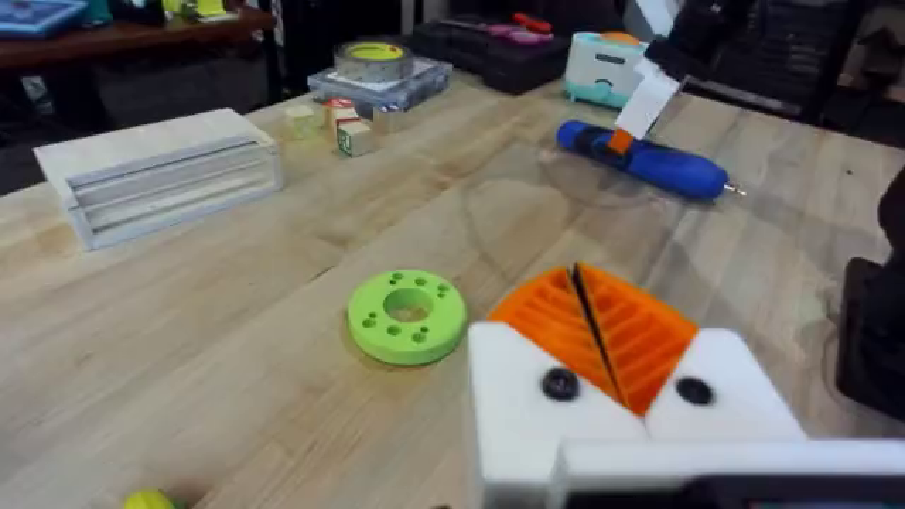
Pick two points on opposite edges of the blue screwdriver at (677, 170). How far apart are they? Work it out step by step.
Actual size ~ 23.2 cm
Edge pixels: (557, 131), (744, 193)
Apparent size = sqrt((744 - 557)**2 + (193 - 131)**2) = 197 px
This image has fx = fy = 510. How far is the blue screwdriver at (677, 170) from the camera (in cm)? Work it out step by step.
Distance = focal length * actual size / apparent size = 510 * 23.2 / 197 = 60.1 cm
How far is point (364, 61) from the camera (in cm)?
69.8
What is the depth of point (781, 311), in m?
0.444
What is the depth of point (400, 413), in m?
0.335
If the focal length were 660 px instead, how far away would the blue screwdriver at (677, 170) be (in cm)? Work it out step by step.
Distance = focal length * actual size / apparent size = 660 * 23.2 / 197 = 77.7 cm
